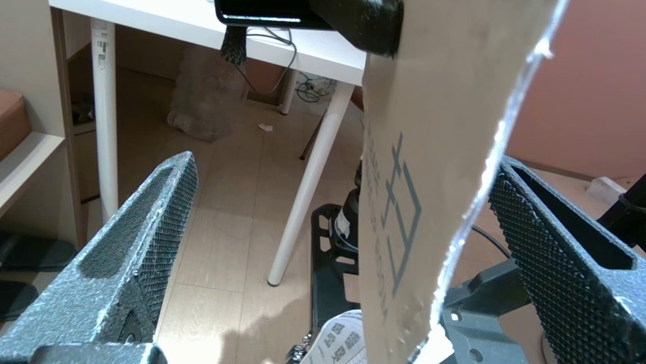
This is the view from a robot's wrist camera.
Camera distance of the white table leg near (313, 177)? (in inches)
33 in
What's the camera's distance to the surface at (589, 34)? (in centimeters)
186 cm
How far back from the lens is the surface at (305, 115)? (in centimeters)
201 cm
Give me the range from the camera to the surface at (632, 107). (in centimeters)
214 cm
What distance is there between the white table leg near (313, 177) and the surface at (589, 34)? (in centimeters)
181 cm
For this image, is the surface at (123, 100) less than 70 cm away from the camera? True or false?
false
